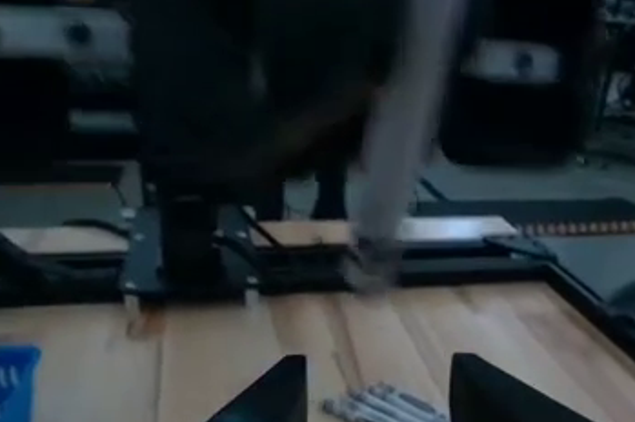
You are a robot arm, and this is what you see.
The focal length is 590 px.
<question>What's the depth of the grey crayon located at x=361, y=419 in this frame in centimetres? Roughly is fine. Use a full sentence.</question>
<answer>As far as I can tell, the grey crayon located at x=361, y=419 is 41cm from the camera.</answer>
